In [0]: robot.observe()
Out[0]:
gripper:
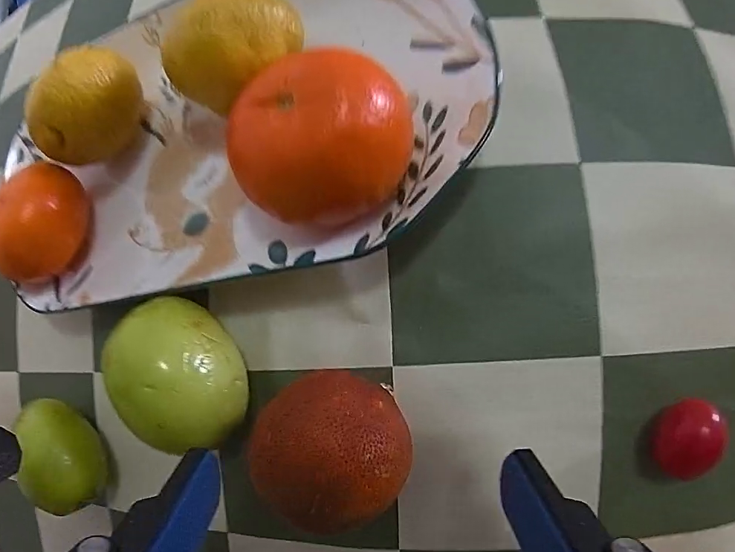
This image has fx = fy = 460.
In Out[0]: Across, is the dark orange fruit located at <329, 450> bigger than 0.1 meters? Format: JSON {"result": false}
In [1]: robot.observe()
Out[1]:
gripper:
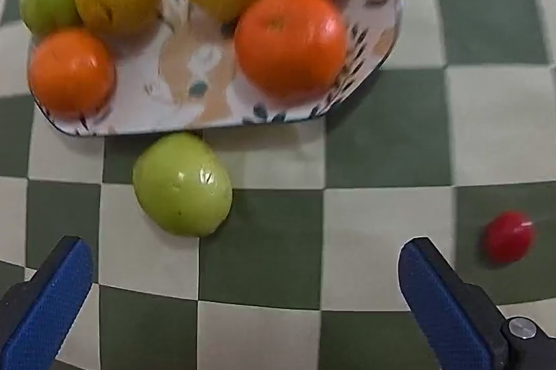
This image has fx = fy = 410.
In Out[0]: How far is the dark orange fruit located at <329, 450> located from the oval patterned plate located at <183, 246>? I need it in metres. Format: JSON {"result_m": 0.112}
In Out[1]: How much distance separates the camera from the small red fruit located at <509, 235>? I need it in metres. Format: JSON {"result_m": 0.187}
